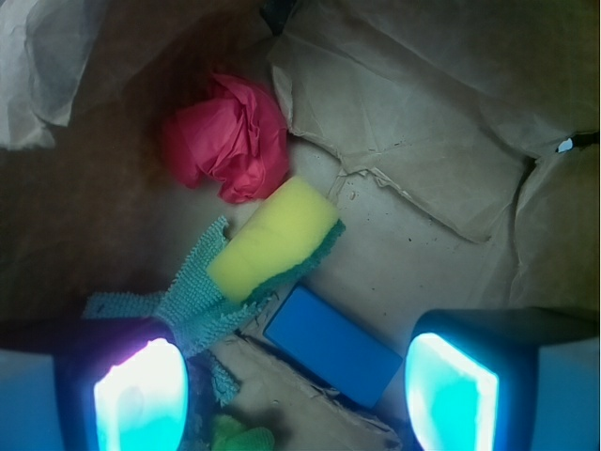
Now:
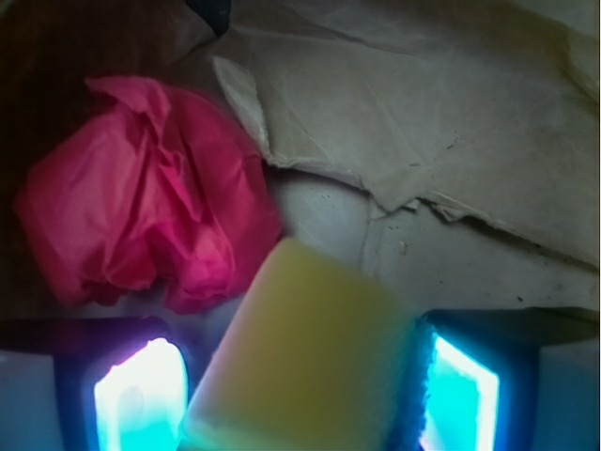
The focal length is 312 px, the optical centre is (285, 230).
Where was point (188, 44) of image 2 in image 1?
[254, 39]
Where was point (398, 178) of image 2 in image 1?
[360, 155]
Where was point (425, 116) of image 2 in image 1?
[387, 122]
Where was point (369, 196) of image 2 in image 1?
[340, 162]
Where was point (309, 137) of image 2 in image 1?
[315, 120]
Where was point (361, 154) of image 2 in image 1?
[342, 137]
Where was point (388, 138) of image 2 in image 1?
[361, 131]
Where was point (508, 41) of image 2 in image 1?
[449, 88]
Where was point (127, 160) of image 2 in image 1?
[232, 122]
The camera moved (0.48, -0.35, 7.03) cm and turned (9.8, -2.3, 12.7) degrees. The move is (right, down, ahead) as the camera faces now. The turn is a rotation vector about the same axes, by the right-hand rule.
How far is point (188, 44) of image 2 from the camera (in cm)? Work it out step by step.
Same point in image 1: (254, 39)
Lens distortion: too large to triangulate
Depth ≈ 9.9 cm
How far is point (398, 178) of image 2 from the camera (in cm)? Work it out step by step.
Same point in image 1: (360, 155)
Lens distortion: small
Corrected for the turn = (360, 155) rotated by (-9.8, 2.3, -12.7) degrees = (359, 193)
Disparity in x = 359 − 398 = -39 px
Pixels from centre = 359 − 285 = 74 px
Depth = (focal length × move right − pixels from centre × move ahead) ÷ disparity = (312 × 0.48 − 74 × 7.03) ÷ (-39) = (149.76 − 520.22) ÷ (-39) = -370.46 ÷ (-39) = 9.5 cm
